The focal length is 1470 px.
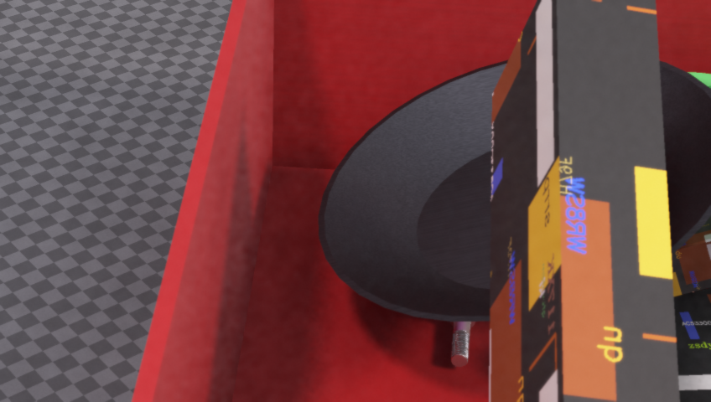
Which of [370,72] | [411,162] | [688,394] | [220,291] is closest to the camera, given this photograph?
[220,291]

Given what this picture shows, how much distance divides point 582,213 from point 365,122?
314 mm

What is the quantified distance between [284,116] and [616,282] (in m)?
0.344

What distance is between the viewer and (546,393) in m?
0.466

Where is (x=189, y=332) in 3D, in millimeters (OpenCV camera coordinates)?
(-55, 43, 484)

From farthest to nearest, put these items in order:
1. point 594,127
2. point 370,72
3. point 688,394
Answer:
1. point 370,72
2. point 688,394
3. point 594,127

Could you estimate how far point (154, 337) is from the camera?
0.430 metres

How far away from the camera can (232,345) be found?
636 mm

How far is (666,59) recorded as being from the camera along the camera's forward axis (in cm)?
75.2

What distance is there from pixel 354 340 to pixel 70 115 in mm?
251

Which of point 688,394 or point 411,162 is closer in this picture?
point 688,394

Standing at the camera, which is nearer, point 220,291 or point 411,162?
point 220,291

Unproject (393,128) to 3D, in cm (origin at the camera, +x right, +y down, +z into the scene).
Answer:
(1.8, -3.5, 70.2)

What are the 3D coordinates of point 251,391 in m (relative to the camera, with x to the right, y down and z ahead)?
(-0.046, 0.085, 0.656)

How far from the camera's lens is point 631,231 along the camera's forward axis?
1.576ft

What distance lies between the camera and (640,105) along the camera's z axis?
1.662 feet

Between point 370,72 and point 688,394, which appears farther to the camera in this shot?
point 370,72

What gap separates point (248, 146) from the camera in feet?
2.144

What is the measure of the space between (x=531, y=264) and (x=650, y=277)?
0.155 feet

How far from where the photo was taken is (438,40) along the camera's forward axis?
29.62 inches

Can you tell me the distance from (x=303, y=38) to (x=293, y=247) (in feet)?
0.355

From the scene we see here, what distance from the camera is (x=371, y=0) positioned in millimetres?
741

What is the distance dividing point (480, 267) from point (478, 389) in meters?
0.065
